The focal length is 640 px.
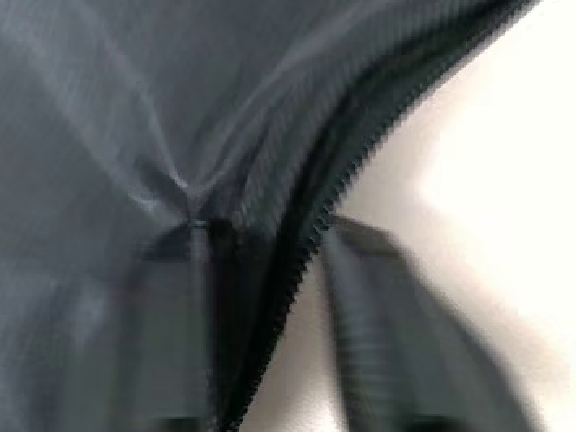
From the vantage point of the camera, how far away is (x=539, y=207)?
0.127m

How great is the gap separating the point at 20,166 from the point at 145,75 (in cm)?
2.8

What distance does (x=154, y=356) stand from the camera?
67mm

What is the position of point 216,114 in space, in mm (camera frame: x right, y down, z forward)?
(-12, -17, 106)

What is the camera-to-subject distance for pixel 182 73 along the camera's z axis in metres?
0.109

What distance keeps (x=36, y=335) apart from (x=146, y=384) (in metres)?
0.048

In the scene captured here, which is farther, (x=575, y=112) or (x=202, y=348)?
(x=575, y=112)

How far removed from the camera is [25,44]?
11.4 centimetres

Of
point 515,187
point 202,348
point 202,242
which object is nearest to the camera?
point 202,348

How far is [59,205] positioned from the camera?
108 millimetres

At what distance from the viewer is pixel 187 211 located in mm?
103

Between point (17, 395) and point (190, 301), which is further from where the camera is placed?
point (17, 395)

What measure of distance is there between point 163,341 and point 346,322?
0.077ft

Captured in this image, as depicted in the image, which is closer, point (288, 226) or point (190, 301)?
point (190, 301)

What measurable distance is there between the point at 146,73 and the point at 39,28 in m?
0.025

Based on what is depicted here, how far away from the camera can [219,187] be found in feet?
0.336

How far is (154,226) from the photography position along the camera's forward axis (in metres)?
0.105

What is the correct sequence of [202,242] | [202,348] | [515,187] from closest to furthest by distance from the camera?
[202,348]
[202,242]
[515,187]

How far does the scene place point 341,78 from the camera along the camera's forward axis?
10.3 cm

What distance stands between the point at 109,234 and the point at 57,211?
0.011 meters

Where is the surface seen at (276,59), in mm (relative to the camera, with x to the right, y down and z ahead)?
(-2, -27, 109)

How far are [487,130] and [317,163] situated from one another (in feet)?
0.145

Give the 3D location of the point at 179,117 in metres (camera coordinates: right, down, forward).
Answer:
(-0.018, -0.017, 0.107)
